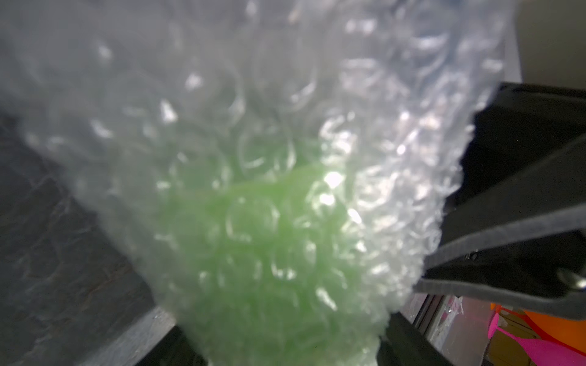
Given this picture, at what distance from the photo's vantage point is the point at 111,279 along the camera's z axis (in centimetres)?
8.7

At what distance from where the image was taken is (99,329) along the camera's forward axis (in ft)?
0.284

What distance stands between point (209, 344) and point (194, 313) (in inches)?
0.44

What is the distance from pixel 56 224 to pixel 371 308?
0.118m

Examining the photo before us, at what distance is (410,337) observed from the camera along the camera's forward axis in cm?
6.6

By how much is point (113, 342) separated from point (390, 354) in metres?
0.115

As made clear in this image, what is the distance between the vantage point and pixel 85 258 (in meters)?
0.082

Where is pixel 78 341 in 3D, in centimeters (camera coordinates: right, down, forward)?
(-8.7, 6.0, 8.3)

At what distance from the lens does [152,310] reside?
0.097 meters

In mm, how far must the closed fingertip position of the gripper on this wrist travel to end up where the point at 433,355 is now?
55

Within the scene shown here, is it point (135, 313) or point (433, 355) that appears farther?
point (135, 313)

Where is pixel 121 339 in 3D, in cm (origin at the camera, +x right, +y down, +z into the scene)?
(-7.6, 6.5, 9.1)

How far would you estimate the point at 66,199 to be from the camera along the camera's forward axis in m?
0.077

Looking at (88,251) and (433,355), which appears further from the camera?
(88,251)

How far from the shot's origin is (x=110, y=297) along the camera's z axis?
88 millimetres

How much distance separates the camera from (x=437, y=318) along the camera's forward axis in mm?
319

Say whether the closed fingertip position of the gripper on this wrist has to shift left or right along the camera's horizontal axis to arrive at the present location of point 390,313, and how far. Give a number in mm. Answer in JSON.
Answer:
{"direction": "right", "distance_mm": 36}

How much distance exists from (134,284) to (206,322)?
5.0 centimetres

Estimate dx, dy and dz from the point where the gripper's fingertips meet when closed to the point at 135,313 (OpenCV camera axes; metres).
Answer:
(-0.071, 0.005, -0.002)

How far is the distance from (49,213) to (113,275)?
0.032m

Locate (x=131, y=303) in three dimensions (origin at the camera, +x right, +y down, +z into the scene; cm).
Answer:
(-7.2, 5.0, 9.2)

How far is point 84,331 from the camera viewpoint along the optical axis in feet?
0.274
